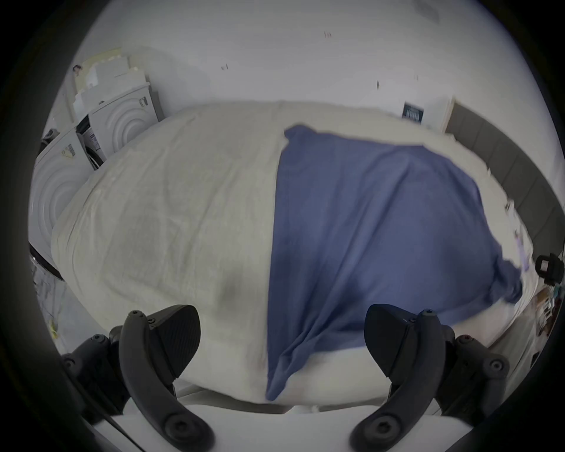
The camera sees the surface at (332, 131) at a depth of 42.3 centimetres.
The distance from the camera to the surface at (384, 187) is 27.4 centimetres.
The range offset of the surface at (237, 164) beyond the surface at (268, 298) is 15.0 centimetres.
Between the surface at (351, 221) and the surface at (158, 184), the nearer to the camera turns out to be the surface at (351, 221).
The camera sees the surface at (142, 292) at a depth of 15.9 centimetres.
